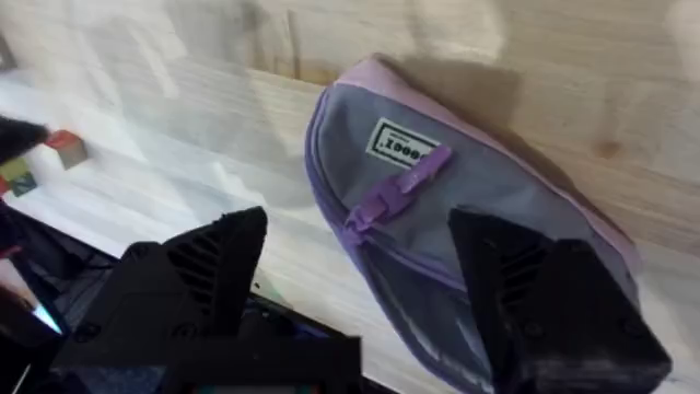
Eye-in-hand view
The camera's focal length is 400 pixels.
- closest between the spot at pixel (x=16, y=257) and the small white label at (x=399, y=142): The small white label at (x=399, y=142)
